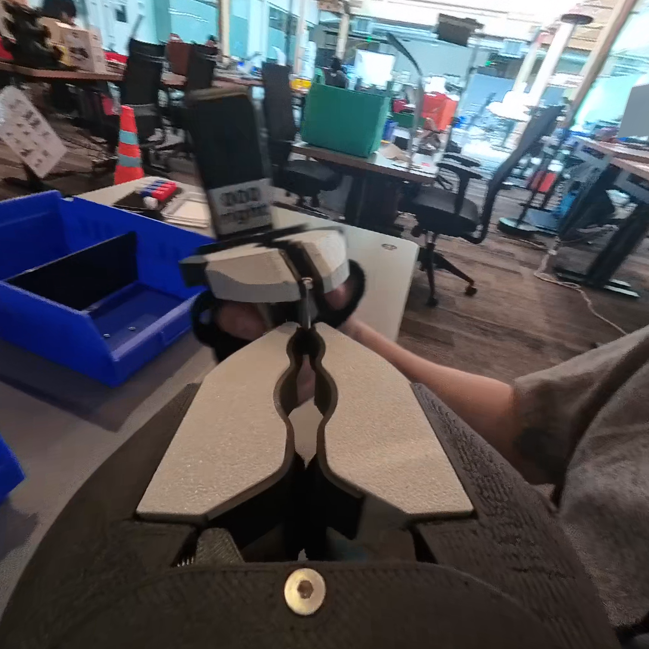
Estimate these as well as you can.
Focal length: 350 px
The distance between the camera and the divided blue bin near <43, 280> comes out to 381 mm.
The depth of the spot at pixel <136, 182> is 920 mm.
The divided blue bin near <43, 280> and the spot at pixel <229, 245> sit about 323 mm from each other.
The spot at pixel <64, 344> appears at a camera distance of 333 mm.
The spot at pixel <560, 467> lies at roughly 288 mm from the camera.
